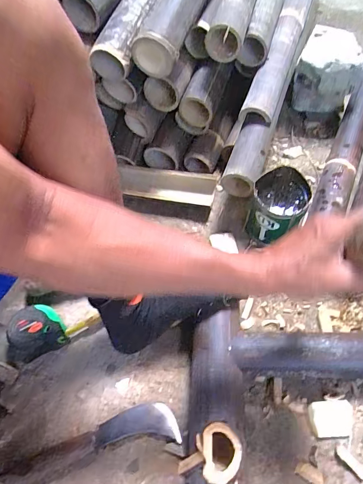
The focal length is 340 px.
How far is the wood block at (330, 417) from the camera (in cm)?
49.3
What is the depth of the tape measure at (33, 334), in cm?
54.7
